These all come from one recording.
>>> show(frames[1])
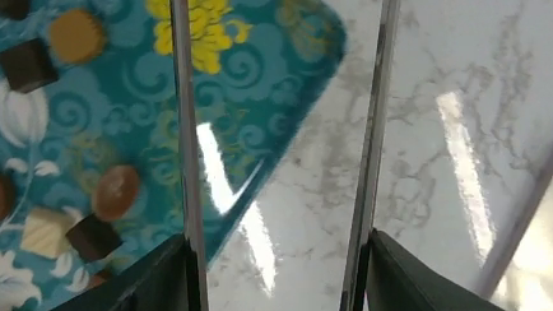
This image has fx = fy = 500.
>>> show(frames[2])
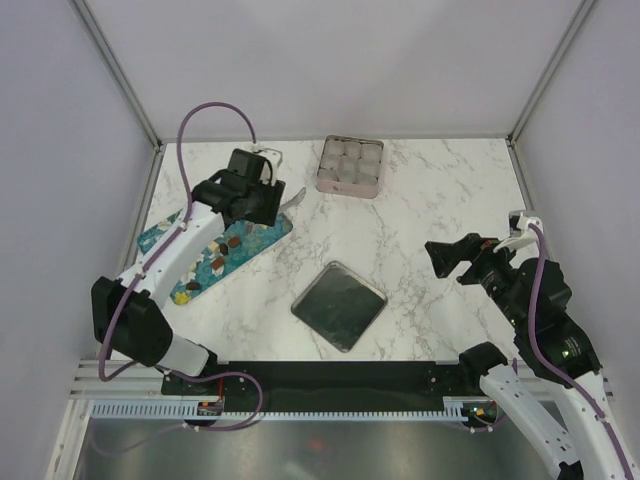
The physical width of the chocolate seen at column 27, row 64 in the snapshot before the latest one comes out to 3 cm.
